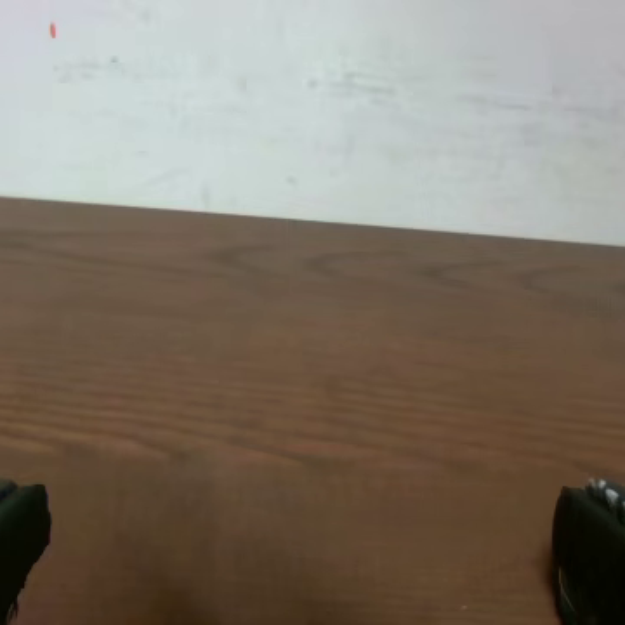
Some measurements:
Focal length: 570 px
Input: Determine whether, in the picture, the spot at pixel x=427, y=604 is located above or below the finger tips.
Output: below
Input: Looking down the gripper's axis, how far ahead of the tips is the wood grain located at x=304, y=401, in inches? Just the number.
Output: 9.2
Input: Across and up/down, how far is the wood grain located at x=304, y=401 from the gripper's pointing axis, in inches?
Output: 0.1 left and 5.6 down
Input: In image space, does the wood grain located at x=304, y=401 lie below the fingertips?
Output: no
